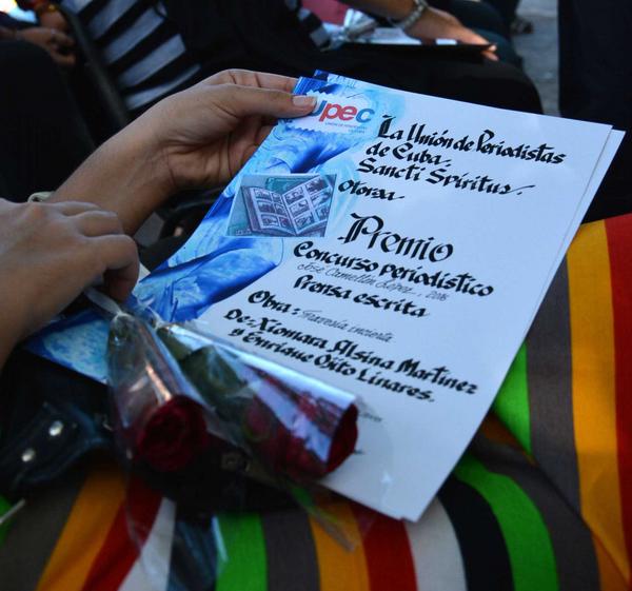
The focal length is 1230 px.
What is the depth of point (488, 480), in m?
0.589
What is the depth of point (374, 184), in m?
0.702
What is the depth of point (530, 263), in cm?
63.6
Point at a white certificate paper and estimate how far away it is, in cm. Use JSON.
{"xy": [386, 267], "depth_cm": 65.9}
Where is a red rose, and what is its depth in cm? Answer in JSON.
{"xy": [299, 431], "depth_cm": 55.3}
